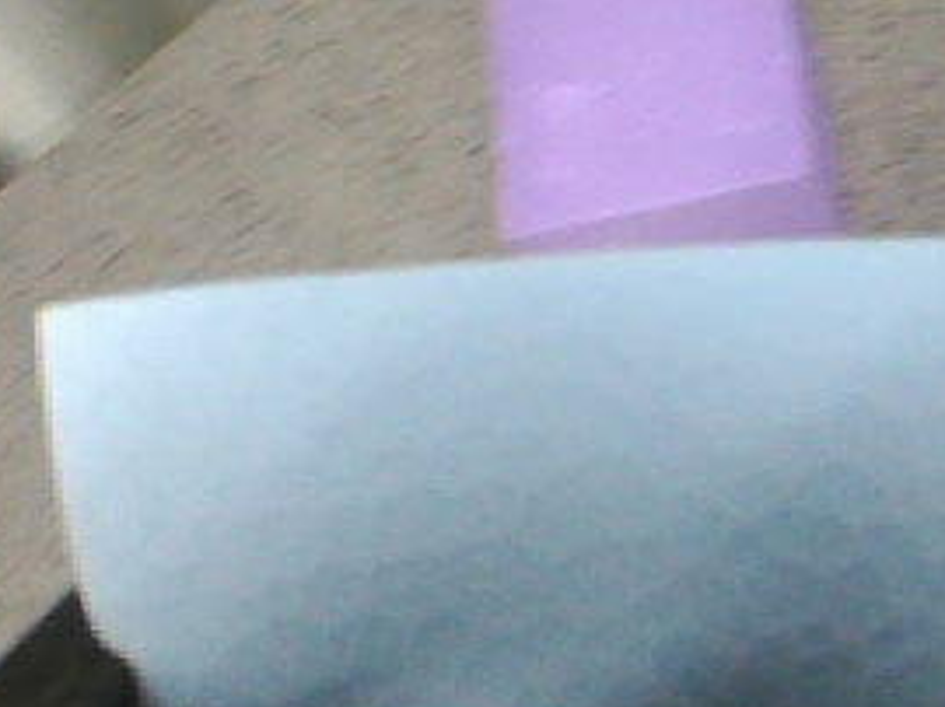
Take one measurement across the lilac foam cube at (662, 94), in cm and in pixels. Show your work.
Actual size ~ 6.0 cm
Endpoints: (499, 118), (810, 73)
Size in the image = sqrt((810 - 499)**2 + (118 - 73)**2) = 314 px
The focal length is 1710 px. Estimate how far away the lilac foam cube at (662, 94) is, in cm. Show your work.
Depth = focal length * actual size / size in the image = 1710 * 6.0 / 314 = 32.7 cm
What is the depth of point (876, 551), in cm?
9.5
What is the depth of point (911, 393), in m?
0.096
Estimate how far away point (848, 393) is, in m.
0.095
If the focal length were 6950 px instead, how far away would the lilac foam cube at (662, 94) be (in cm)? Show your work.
Depth = focal length * actual size / size in the image = 6950 * 6.0 / 314 = 132.8 cm
